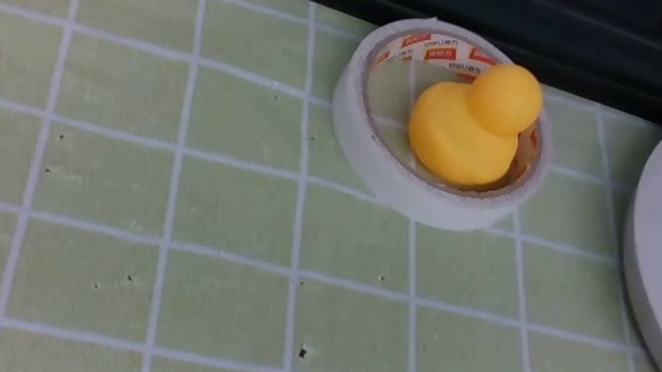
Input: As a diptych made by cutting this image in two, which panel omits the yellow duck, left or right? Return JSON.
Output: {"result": "left"}
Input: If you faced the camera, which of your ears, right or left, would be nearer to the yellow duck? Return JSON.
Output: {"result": "left"}
